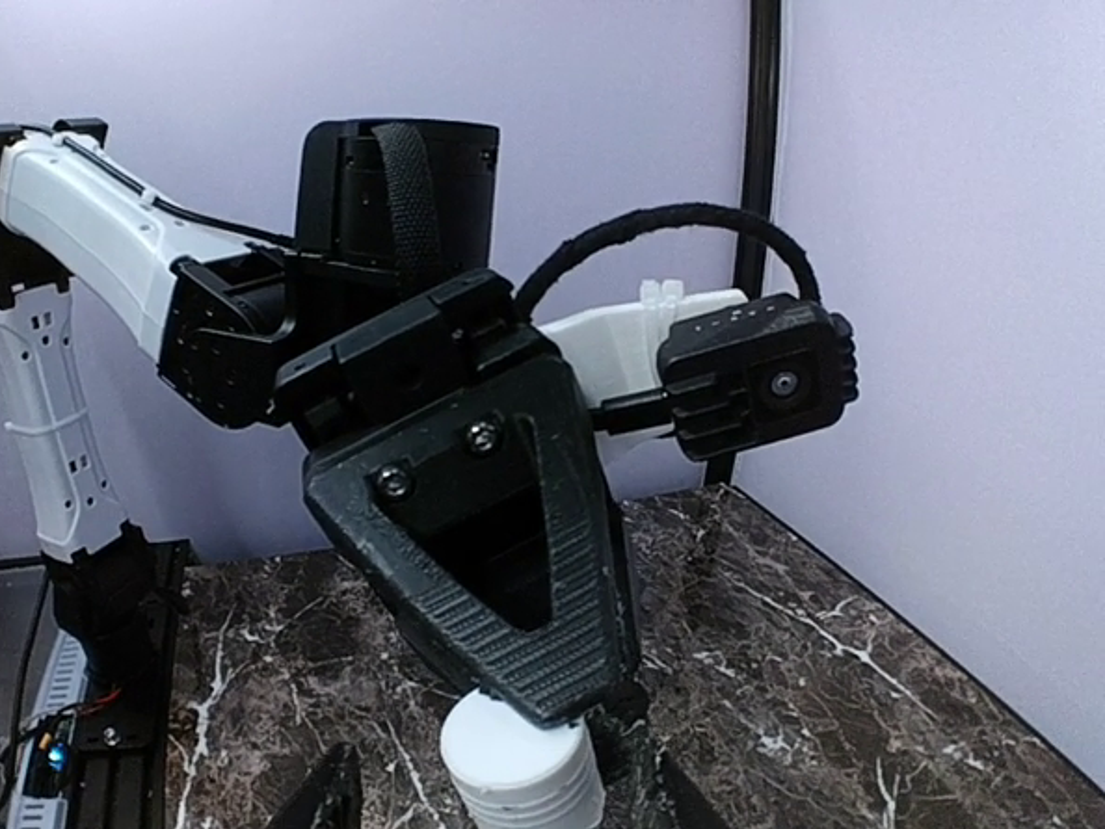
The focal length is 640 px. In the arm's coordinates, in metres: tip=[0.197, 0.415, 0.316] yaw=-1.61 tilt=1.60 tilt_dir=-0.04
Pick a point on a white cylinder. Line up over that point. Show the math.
White cylinder: pixel (529, 781)
Going straight down, the gripper lands at: (494, 770)
Gap right in the picture: about 0.005 m
Gap up in the picture: about -0.005 m
Picture right, in the arm's axes = (cos(yaw), sin(yaw)) = (cos(-1.61), sin(-1.61)) = (-0.039, -0.999)
Picture up, in the arm's axes = (-sin(yaw), cos(yaw)) = (0.999, -0.039)
Move = gap right * picture right + gap up * picture up = 0.005 * (-0.039, -0.999) + (-0.005) * (0.999, -0.039) = (-0.005, -0.005) m
Target = tip + move = (0.197, 0.415) + (-0.005, -0.005) = (0.192, 0.410) m
Length of the move = sqrt((-0.005)^2 + (-0.005)^2) = 0.007 m
Lined up already (within 0.02 m)? 0.007 < 0.02, so yes
